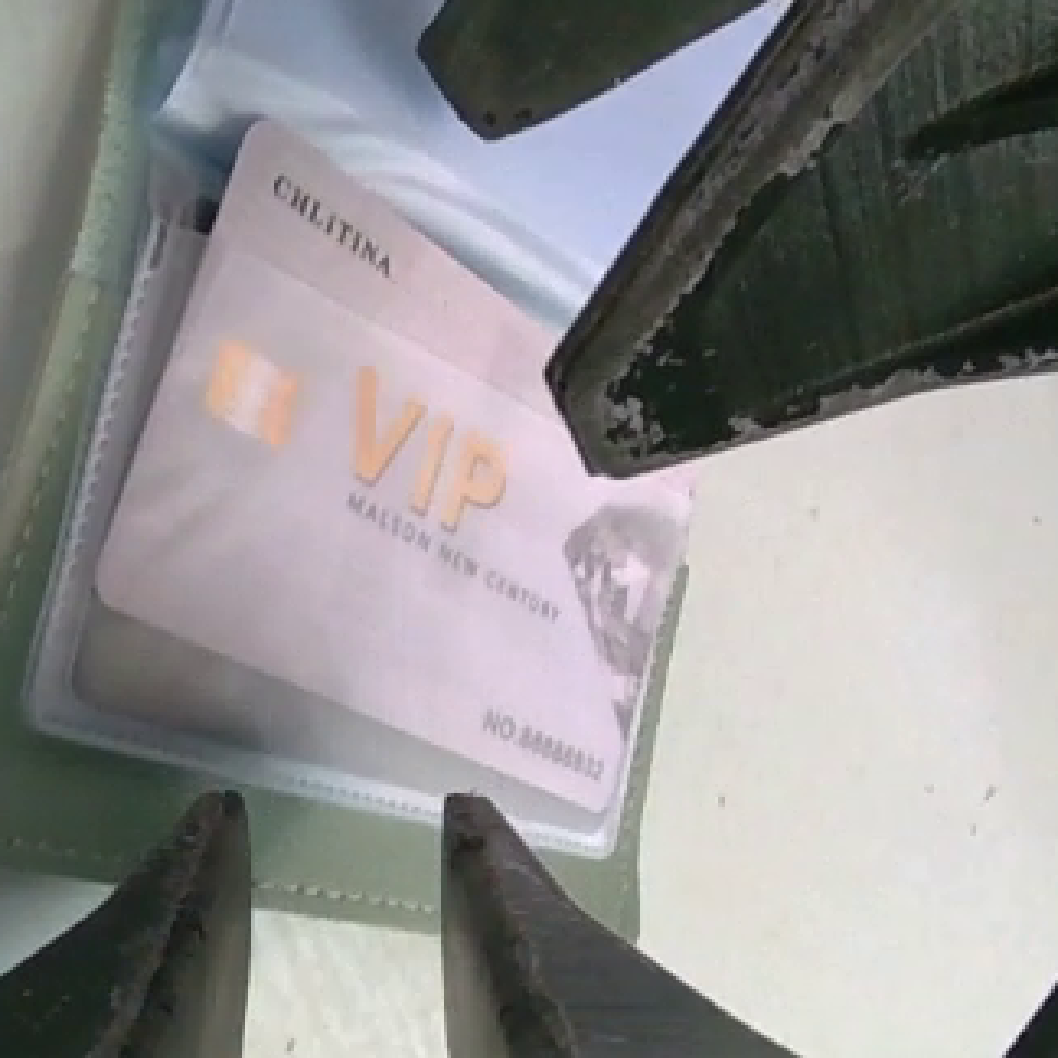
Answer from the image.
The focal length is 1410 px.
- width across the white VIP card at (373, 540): 5cm.
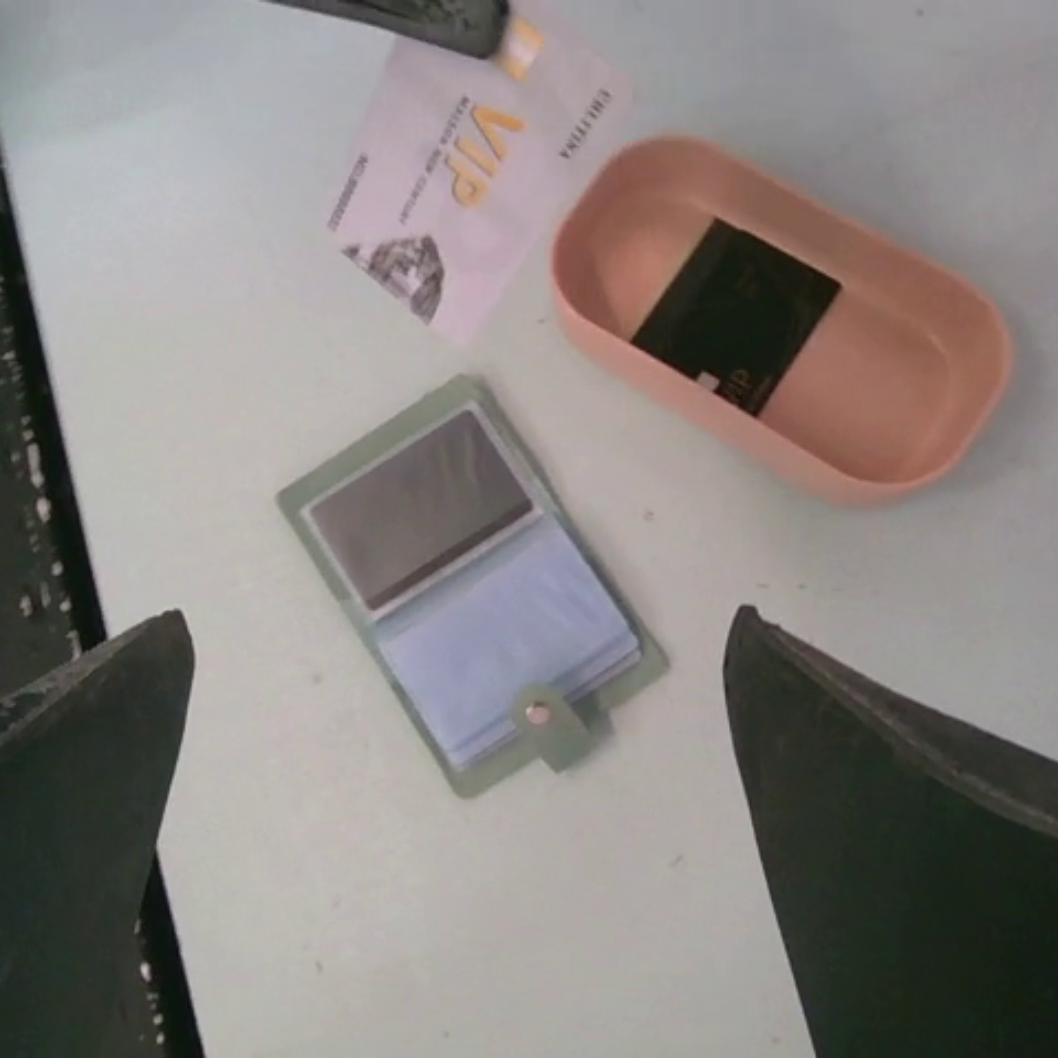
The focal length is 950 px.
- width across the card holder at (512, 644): 10cm.
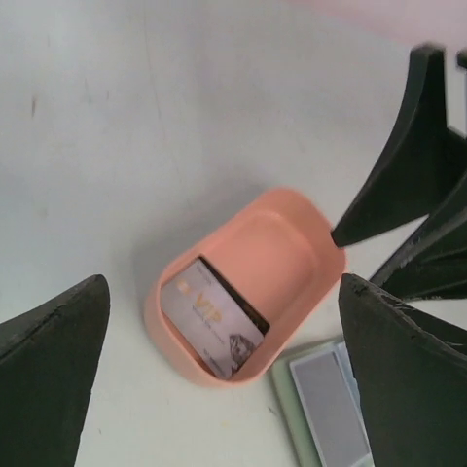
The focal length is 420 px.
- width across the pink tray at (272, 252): 11cm.
